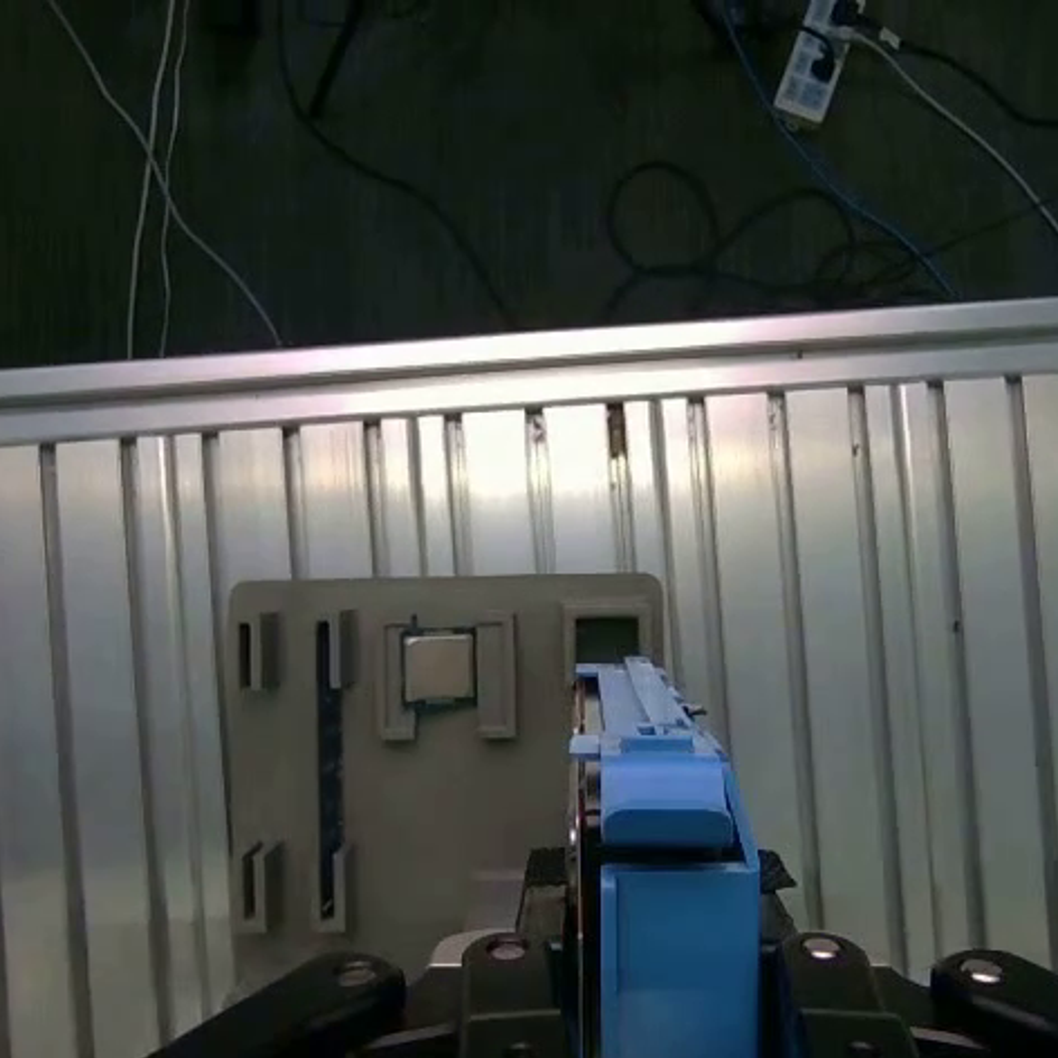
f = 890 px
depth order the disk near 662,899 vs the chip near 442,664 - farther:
The chip.
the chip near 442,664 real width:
3 centimeters.
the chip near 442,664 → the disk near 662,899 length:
31 centimeters.
